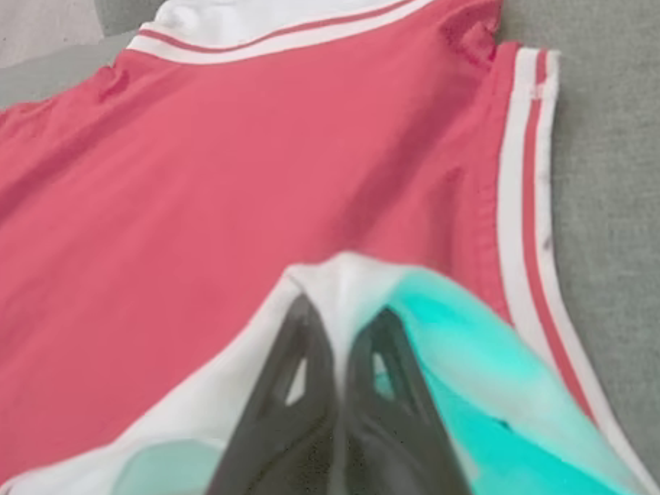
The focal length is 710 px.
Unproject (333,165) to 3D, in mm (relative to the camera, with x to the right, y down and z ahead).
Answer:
(1, -26, 230)

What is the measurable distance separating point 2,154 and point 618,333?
0.262 meters

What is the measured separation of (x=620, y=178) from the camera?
0.205 m

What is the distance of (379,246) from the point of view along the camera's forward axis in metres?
0.209

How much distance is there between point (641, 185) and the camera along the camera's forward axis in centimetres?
20.1

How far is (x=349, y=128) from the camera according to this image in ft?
0.781

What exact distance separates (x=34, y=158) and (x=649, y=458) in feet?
0.826

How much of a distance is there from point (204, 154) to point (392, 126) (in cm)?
7.6

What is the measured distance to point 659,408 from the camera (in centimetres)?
16.9

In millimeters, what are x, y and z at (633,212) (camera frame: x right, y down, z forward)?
(84, -10, 197)

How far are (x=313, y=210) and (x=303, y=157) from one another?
27mm

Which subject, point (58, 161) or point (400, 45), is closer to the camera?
point (400, 45)

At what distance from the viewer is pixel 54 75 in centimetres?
36.6

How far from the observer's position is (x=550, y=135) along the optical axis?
21.5cm

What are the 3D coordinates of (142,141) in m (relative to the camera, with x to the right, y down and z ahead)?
(-0.074, -0.042, 0.281)

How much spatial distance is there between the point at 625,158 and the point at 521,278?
5.1 cm

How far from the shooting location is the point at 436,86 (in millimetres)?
233

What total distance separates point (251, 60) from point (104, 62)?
0.325 ft

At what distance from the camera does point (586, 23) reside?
0.245m
